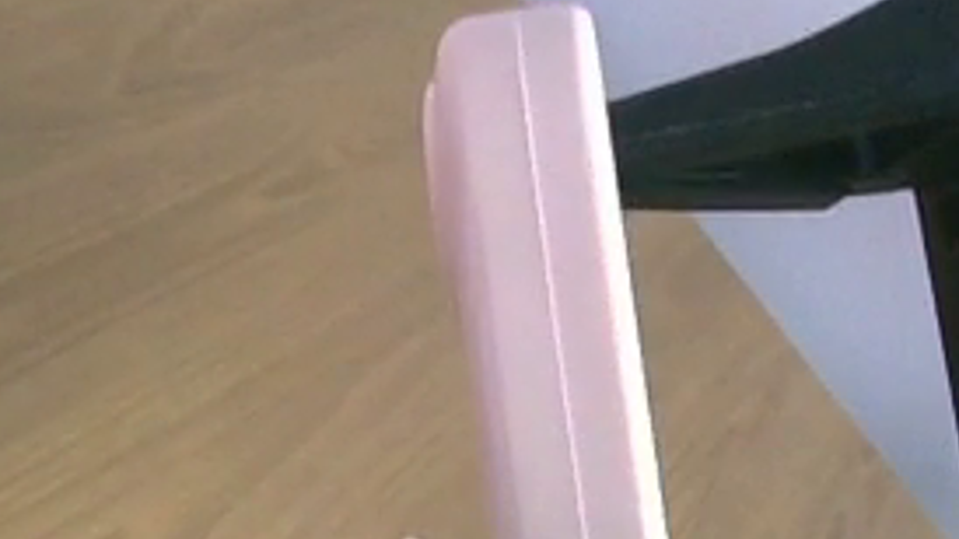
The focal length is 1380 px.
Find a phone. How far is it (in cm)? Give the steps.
Location: (523, 187)
Edges: (492, 523), (658, 499)
Span in pixels = √((658 − 492)² + (523 − 499)²) = 168 px
True span ≈ 1.1 cm
Distance from the camera = focal length × true span / span in pixels = 1380 × 1.1 / 168 = 9.0 cm
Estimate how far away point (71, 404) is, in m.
0.404
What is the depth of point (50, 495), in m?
0.384
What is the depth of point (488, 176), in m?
0.094
